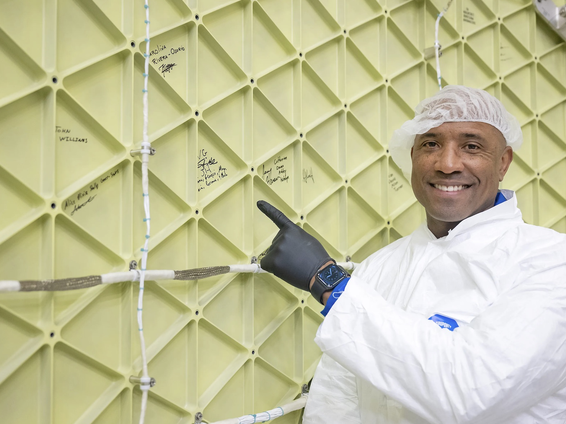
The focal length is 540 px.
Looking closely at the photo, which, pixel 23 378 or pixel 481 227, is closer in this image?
pixel 23 378

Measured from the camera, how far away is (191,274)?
0.99 m

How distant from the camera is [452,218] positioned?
1101 millimetres

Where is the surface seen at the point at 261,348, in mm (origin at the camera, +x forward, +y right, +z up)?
(1141, -45, -285)

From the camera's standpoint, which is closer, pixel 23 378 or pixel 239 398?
pixel 23 378

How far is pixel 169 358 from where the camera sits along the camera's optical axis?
3.24 ft

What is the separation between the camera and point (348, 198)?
130 cm

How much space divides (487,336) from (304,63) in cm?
69

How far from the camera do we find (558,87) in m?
1.67

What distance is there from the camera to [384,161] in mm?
1365

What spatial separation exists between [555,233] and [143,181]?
29.1 inches

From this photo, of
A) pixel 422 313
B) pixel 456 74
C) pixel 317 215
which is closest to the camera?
pixel 422 313

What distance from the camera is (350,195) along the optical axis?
1300 millimetres

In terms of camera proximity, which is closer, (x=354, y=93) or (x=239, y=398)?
(x=239, y=398)

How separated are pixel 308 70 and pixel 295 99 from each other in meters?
0.08

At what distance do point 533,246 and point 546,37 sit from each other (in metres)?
0.98

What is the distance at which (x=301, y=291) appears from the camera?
120cm

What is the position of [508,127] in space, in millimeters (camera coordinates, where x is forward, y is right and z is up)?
(1150, 473, 177)

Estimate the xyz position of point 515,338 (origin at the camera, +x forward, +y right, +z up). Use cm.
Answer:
(79, 33, -18)

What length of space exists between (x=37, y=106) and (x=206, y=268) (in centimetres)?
41

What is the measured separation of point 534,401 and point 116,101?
0.83 metres

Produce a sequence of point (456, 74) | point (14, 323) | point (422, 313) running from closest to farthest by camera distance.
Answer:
point (14, 323), point (422, 313), point (456, 74)

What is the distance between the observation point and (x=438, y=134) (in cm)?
113
